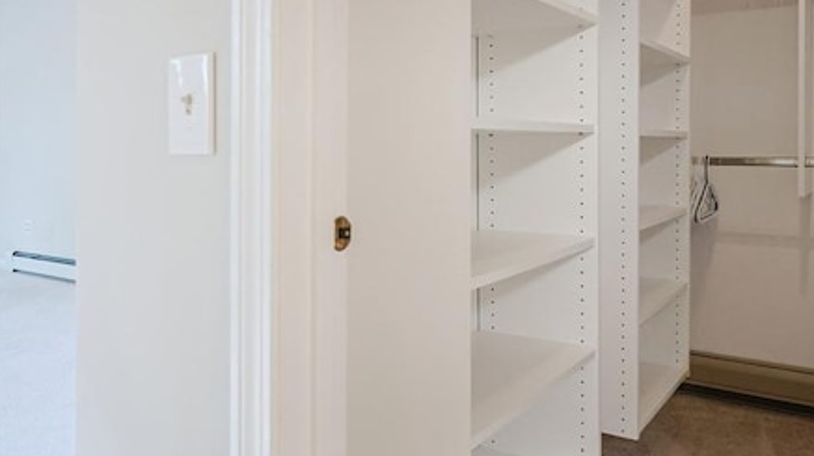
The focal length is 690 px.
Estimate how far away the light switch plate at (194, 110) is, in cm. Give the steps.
Edge pixels: (191, 54), (190, 155)
Physical size ≈ 12.4 cm
Size in the image = √((191 − 190)² + (155 − 54)²) = 101 px
Depth = focal length × physical size / size in the image = 690 × 12.4 / 101 = 84.7 cm
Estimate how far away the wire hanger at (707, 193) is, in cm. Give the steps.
Edge pixels: (706, 155), (706, 222)
Physical size ≈ 26.7 cm
Size in the image = 222 − 155 = 67 px
Depth = focal length × physical size / size in the image = 690 × 26.7 / 67 = 275.0 cm
